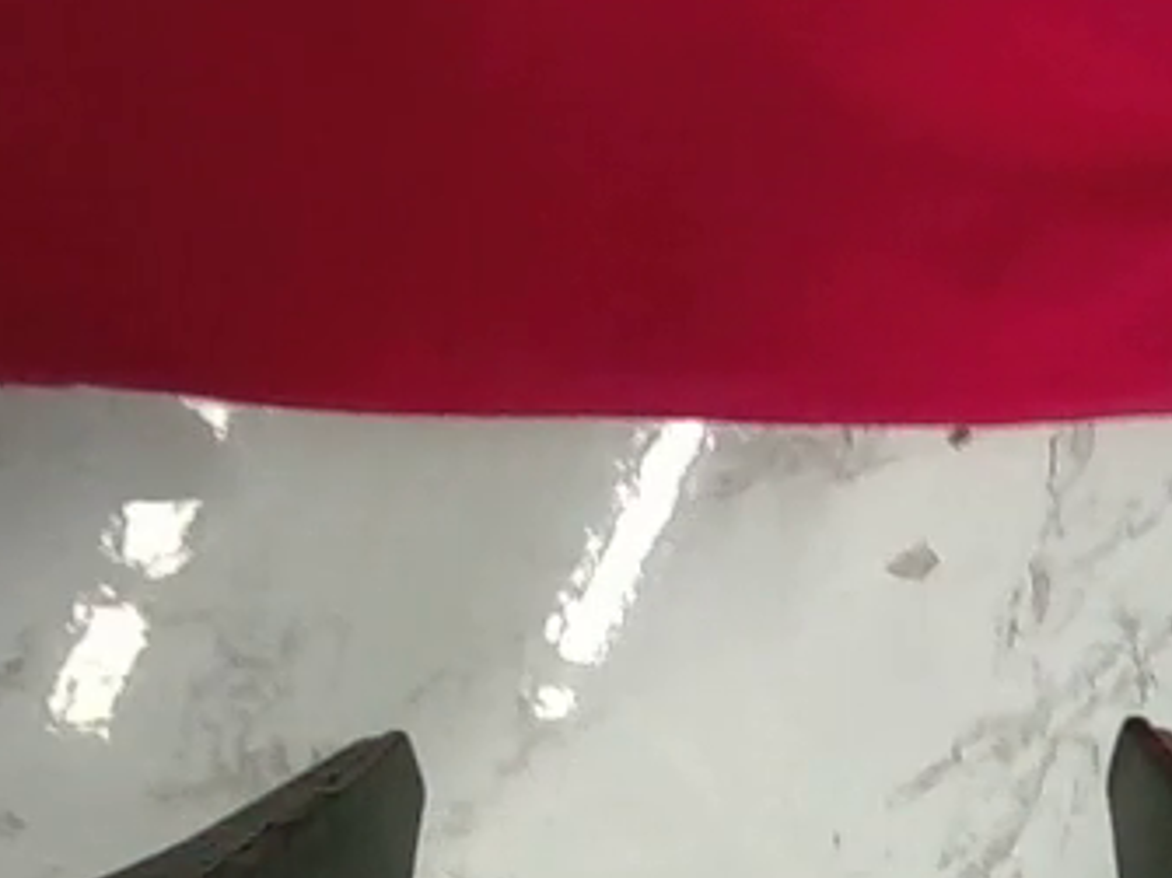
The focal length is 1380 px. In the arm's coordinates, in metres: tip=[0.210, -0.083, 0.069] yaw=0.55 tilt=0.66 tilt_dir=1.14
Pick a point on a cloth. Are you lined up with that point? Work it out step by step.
Cloth: pixel (788, 85)
Going straight down, the gripper lands at: (519, 539)
Gap right in the picture ≈ 0.041 m
Gap up in the picture ≈ 0.059 m
Picture right, in the arm's axes = (cos(yaw), sin(yaw)) = (cos(0.55), sin(0.55)) = (0.853, 0.523)
Picture up, in the arm's axes = (-sin(yaw), cos(yaw)) = (-0.523, 0.853)
Move = gap right · picture right + gap up · picture up = 0.041 · (0.853, 0.523) + 0.059 · (-0.523, 0.853) = (0.004, 0.072) m
Goal = tip + move = (0.210, -0.083) + (0.004, 0.072) = (0.214, -0.011) m
Length of the move = √(0.004² + 0.072²) = 0.072 m
Lined up (within 0.02 m)? 0.072 ≥ 0.02, so no
